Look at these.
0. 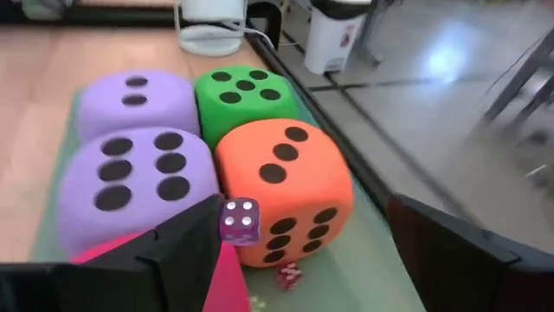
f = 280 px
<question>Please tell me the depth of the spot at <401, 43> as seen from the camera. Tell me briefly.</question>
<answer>Somewhere near 118.1 inches.</answer>
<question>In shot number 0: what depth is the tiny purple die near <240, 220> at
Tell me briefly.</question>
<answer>3.9 inches from the camera.</answer>
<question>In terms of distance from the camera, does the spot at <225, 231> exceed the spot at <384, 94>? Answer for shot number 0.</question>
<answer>no</answer>
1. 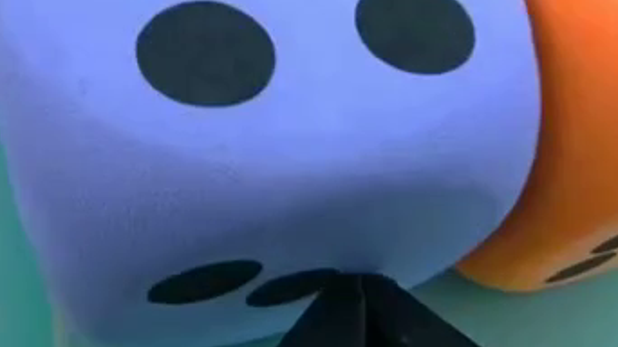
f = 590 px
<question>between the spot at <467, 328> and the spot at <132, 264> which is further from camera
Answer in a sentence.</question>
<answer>My answer is the spot at <467, 328>.</answer>
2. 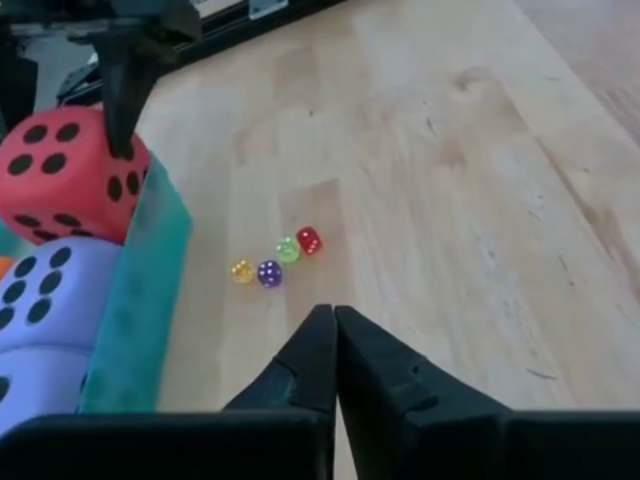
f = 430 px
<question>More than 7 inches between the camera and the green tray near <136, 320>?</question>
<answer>yes</answer>
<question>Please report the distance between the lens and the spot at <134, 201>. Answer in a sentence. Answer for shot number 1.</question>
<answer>It's 2.9 inches away.</answer>
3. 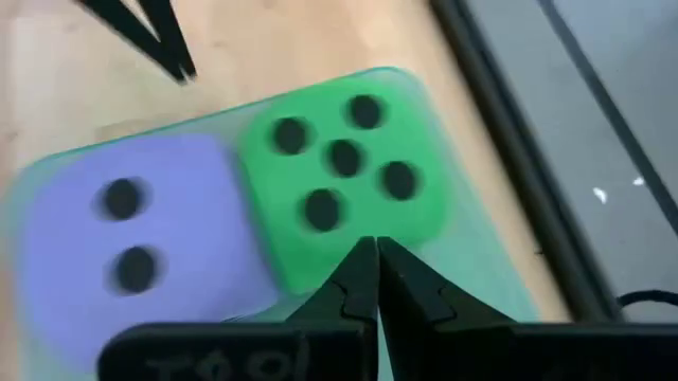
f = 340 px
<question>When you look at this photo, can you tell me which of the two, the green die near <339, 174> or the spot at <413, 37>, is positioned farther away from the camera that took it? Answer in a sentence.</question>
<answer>The spot at <413, 37>, it's more distant.</answer>
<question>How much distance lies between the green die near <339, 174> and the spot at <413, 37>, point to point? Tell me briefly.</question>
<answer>roughly 7.0 inches</answer>
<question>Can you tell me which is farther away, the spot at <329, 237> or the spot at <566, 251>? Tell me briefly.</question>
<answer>Probably the spot at <566, 251>.</answer>
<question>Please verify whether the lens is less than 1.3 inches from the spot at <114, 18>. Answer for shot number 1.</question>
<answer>no</answer>
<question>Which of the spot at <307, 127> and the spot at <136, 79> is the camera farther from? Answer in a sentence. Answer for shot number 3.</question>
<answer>The spot at <136, 79> sits farther back.</answer>
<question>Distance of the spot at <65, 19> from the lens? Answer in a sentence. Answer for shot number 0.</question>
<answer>It's about 16.9 inches away.</answer>
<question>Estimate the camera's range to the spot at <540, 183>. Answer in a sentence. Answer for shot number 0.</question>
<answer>It's about 63.3 inches away.</answer>
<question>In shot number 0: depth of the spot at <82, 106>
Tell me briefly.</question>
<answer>7.5 inches or so.</answer>
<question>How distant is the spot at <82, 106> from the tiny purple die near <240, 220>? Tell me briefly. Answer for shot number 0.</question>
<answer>Close to 6.4 inches.</answer>
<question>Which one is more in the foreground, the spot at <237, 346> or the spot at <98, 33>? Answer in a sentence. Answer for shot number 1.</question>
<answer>The spot at <98, 33> sits closer.</answer>
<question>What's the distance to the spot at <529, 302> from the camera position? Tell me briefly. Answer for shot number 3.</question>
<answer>Roughly 8.0 inches.</answer>
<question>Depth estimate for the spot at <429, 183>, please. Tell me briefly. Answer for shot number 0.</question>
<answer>Close to 58.9 inches.</answer>
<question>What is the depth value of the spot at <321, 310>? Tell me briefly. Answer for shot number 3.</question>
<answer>Looks like 2.4 inches.</answer>
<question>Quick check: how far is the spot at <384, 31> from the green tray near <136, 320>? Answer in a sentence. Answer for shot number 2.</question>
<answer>They're about 14.4 inches apart.</answer>
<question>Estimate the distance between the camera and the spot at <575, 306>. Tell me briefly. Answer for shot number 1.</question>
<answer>6.0 inches from the camera.</answer>
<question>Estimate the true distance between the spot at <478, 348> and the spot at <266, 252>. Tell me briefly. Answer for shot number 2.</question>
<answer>Close to 6.2 inches.</answer>
